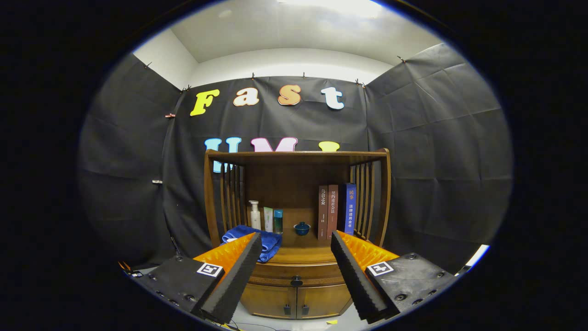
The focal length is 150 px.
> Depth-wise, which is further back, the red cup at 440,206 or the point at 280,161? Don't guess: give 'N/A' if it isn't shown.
N/A
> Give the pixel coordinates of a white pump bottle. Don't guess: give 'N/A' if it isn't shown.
254,214
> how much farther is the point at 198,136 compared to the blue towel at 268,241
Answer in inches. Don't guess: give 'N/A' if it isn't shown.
23.4
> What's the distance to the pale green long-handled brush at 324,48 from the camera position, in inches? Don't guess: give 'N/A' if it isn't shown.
N/A
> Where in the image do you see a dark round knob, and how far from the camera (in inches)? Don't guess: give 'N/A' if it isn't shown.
296,279, 14.1 in
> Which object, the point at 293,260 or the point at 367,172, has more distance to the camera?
point at 367,172
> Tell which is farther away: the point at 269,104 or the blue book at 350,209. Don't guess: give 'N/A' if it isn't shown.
point at 269,104
